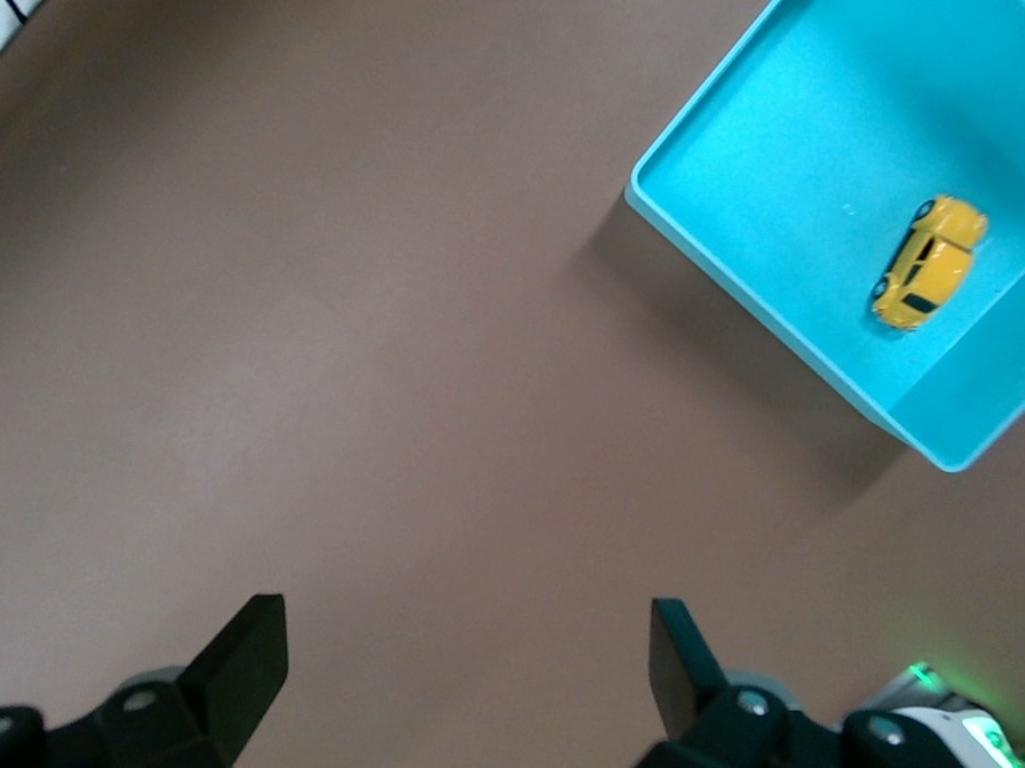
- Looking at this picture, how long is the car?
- Around 10.7 centimeters, longest side.
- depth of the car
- That's 47.7 centimeters.
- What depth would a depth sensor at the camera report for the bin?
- Somewhere near 50.8 centimeters.
